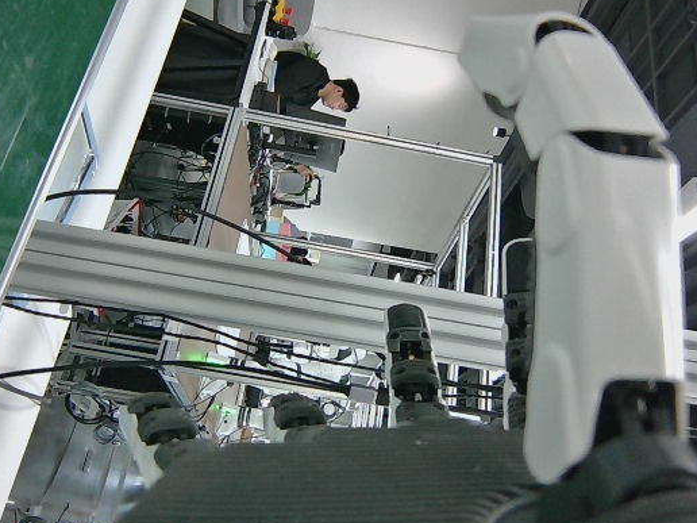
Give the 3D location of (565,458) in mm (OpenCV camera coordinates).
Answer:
(30, 28, 88)

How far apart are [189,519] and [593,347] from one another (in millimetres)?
60

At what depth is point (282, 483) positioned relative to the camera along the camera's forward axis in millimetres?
94

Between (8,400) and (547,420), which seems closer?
(547,420)

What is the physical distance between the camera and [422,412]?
21.0 cm

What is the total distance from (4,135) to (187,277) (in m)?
0.22

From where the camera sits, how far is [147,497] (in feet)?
0.29

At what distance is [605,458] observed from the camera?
0.269 ft

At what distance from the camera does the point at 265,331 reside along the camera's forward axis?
1.817ft

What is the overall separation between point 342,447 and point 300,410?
11.0cm

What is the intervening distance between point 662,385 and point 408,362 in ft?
0.48

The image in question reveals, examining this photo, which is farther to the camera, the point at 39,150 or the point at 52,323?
the point at 52,323

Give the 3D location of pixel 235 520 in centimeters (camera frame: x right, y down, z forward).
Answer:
(-1.5, 3.5, 8.5)

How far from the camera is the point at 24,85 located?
35.2 centimetres

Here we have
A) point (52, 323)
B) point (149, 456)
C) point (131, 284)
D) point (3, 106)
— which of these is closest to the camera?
point (149, 456)

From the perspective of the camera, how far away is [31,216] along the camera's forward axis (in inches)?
15.87

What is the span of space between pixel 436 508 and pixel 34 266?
1.729 feet

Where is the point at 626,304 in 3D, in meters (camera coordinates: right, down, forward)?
(0.040, 0.006, 0.089)

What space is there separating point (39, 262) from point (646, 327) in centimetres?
54.1

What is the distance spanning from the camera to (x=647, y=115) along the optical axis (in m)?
0.10

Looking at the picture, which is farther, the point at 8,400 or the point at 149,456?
the point at 8,400

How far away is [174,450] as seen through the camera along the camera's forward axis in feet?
0.57

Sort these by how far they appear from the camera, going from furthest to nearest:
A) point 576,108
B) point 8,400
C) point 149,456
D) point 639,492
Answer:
1. point 8,400
2. point 149,456
3. point 576,108
4. point 639,492
